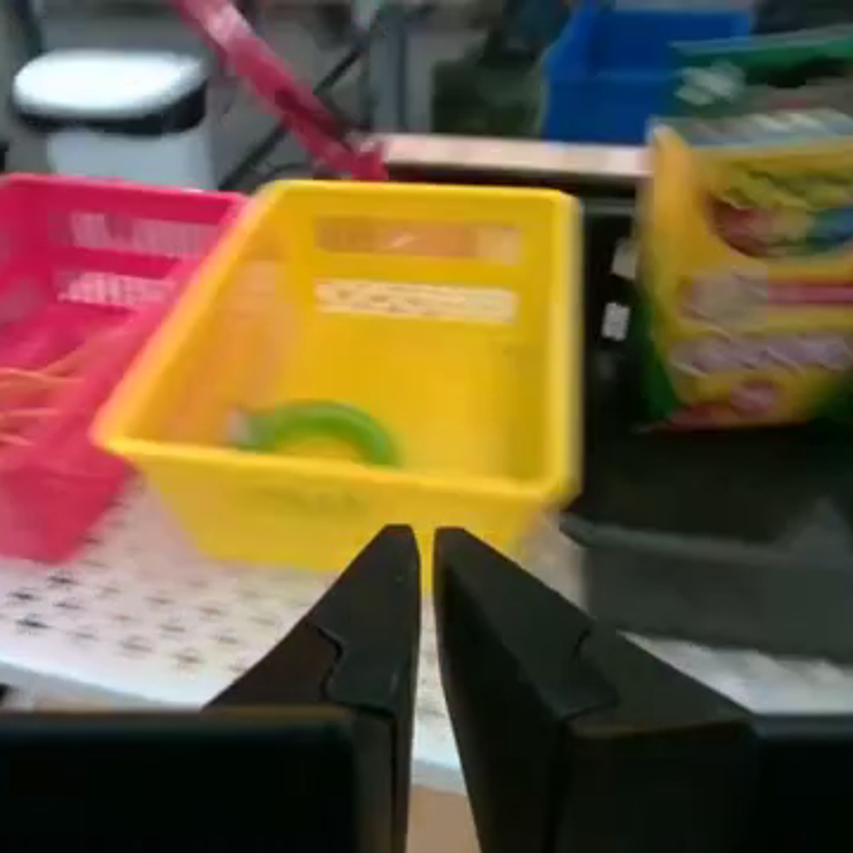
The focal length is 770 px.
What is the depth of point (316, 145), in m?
0.57
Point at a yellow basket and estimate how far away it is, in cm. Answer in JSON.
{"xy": [380, 299], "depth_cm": 30.6}
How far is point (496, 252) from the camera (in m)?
0.28
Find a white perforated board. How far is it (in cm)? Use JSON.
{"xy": [131, 626], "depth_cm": 21.6}
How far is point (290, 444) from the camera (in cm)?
25.6
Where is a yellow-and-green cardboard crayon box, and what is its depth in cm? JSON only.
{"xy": [790, 226], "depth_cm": 20.8}
